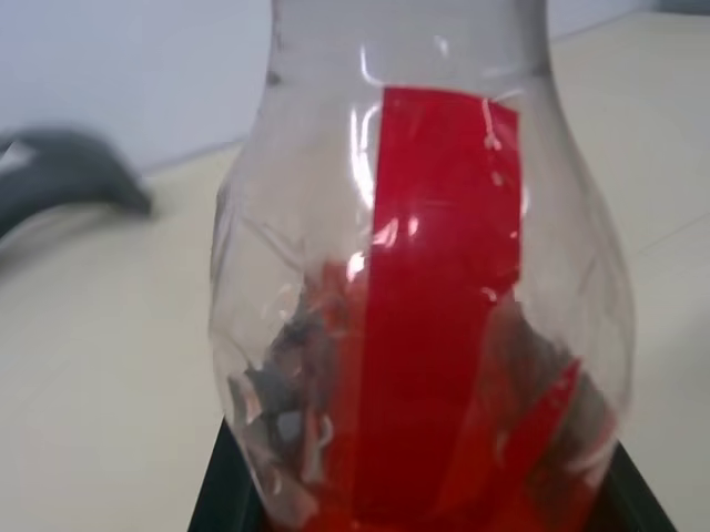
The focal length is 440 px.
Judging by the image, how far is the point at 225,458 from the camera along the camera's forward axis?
64 mm

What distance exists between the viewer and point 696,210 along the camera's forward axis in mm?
299

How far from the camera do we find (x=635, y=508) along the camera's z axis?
2.33 inches

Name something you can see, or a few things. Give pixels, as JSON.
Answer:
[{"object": "bottle", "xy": [422, 309]}]

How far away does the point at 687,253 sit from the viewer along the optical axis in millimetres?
269

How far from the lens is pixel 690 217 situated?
0.293 meters
